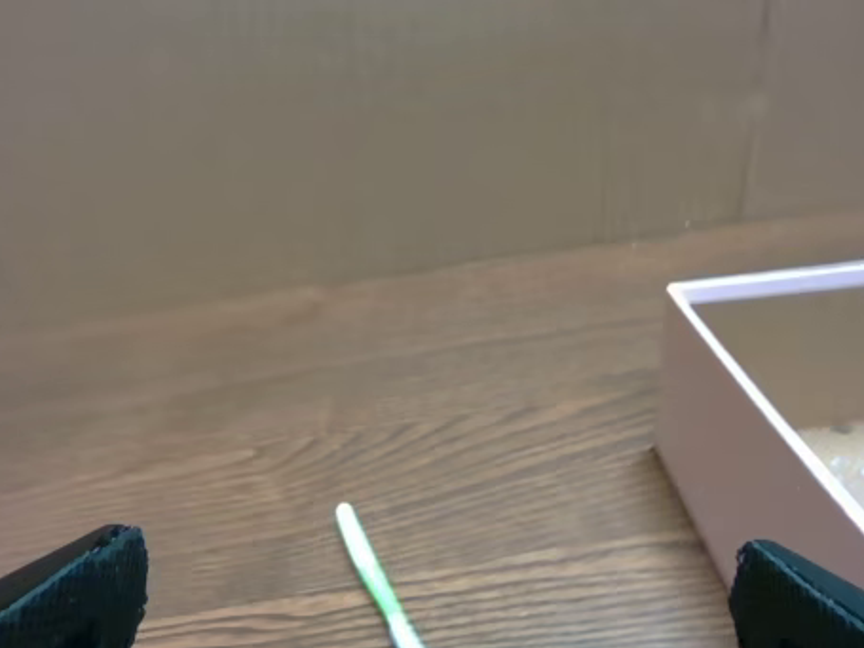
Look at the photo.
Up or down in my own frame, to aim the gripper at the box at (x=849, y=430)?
down

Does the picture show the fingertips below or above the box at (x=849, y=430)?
below

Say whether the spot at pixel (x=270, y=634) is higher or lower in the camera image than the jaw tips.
lower

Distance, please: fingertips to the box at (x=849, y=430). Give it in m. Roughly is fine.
0.35m

